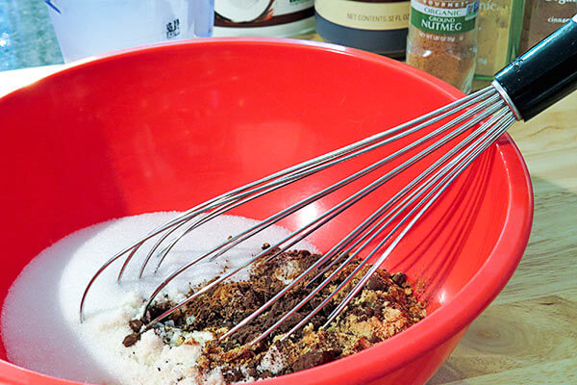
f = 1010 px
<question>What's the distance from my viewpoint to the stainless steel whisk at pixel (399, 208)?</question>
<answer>Somewhere near 15.8 in.</answer>
